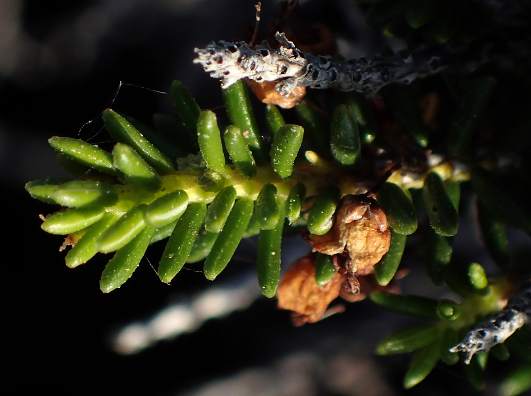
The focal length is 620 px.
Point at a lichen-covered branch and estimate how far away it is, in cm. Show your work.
Pixel: (308, 68)
Edge pixels: (193, 62), (438, 70)
Apparent span = sqrt((438 - 193)^2 + (70 - 62)^2) = 245 px
Real span ≈ 1.4 cm
Distance from the camera = focal length * real span / apparent span = 620 * 1.4 / 245 = 3.5 cm
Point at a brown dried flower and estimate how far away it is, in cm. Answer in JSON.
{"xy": [356, 237], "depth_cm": 3.4}
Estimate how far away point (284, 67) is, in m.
0.035
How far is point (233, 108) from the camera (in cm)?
3.7
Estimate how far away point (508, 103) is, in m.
0.045
